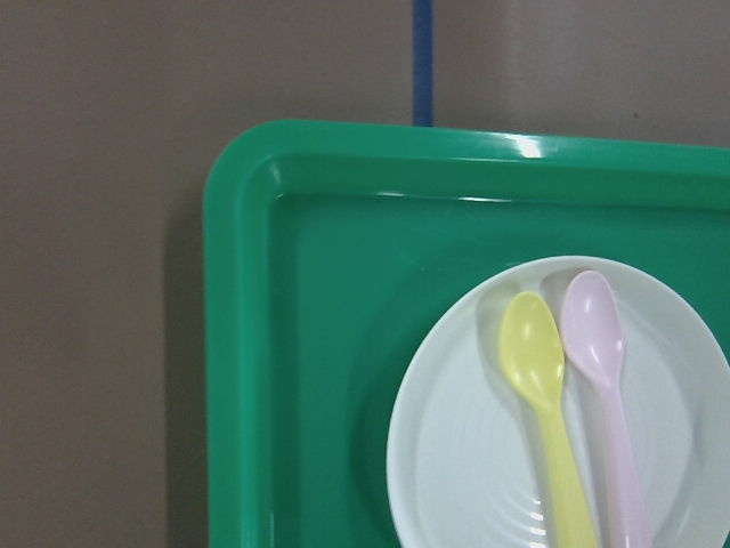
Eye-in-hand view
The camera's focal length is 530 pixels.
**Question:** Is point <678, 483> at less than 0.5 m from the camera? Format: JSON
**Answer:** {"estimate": true}

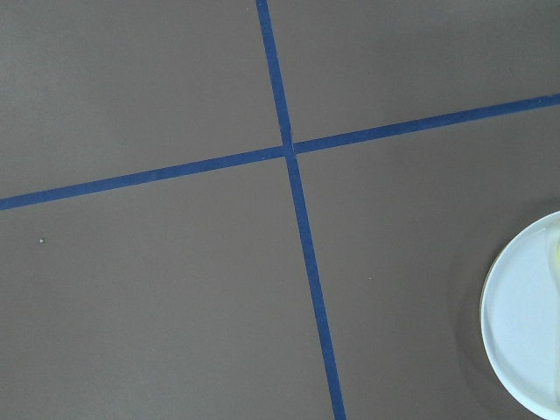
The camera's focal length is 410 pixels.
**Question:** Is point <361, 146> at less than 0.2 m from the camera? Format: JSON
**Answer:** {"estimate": false}

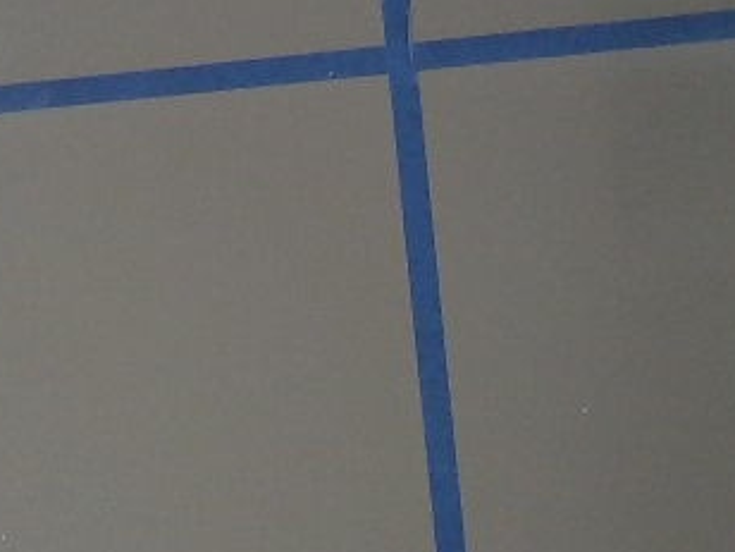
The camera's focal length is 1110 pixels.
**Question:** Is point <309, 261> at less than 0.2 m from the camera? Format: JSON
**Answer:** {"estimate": false}

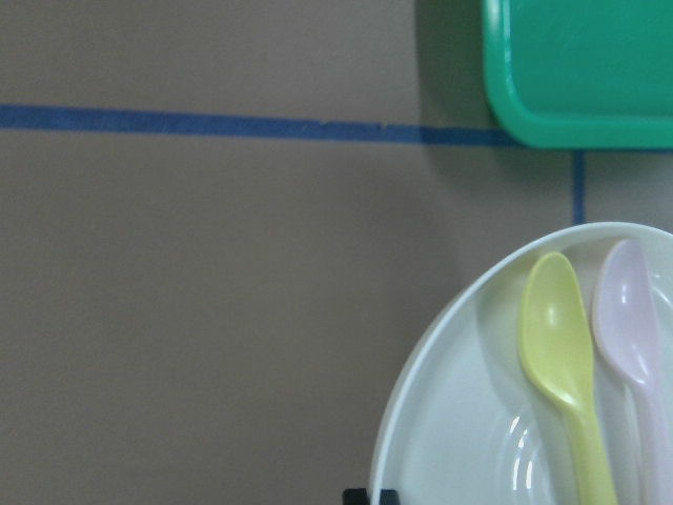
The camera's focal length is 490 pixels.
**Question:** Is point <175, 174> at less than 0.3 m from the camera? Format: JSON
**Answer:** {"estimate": true}

